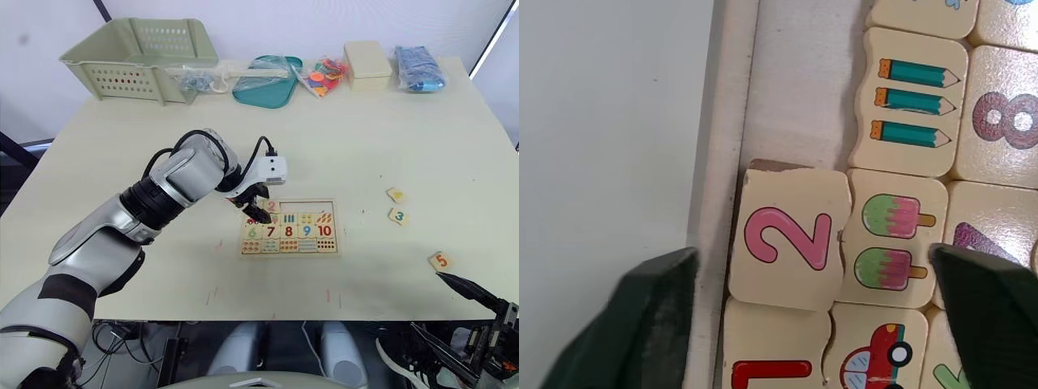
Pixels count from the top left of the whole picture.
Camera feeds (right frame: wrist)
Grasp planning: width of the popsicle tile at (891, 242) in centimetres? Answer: 2.4
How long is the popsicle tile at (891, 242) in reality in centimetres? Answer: 3.5
